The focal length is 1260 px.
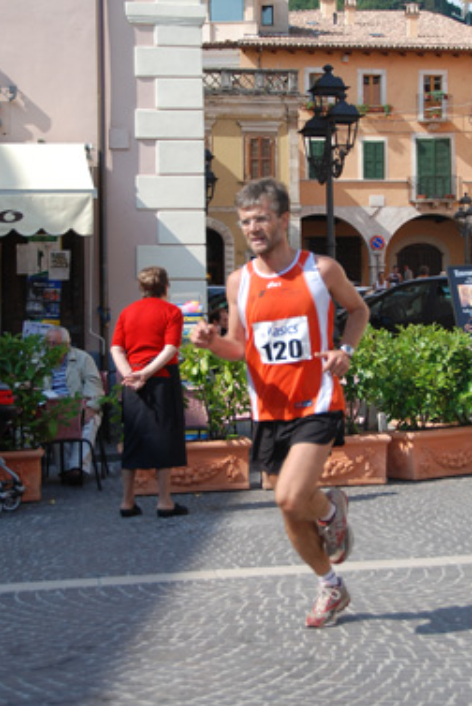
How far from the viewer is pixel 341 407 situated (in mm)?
5595

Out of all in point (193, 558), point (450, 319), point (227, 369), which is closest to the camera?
point (193, 558)

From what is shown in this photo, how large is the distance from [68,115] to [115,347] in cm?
519

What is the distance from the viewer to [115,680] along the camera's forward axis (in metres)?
4.75

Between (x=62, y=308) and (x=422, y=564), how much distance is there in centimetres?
747

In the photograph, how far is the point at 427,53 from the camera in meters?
56.0

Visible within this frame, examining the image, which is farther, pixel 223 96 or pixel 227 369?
pixel 223 96

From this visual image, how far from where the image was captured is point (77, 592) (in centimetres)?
638

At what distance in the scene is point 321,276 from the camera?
18.1ft

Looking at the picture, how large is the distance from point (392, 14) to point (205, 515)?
56.9 meters

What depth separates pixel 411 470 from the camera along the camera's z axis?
1001cm

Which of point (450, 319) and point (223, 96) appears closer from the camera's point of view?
point (450, 319)

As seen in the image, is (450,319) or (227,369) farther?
(450,319)

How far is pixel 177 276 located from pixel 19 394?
4.07 metres

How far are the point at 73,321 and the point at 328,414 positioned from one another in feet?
27.2

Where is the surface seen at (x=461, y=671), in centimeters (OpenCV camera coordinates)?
(85, 119, 474)

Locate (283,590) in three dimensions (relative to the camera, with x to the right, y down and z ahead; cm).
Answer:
(24, 117, 622)

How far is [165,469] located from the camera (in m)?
8.80

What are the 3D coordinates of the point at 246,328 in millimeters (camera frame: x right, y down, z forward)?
(46, -109, 5630)

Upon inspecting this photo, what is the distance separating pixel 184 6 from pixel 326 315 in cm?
879

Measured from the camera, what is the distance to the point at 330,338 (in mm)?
5565

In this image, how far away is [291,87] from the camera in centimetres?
4987

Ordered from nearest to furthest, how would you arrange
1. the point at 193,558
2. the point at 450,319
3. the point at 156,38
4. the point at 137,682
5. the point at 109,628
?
the point at 137,682
the point at 109,628
the point at 193,558
the point at 156,38
the point at 450,319
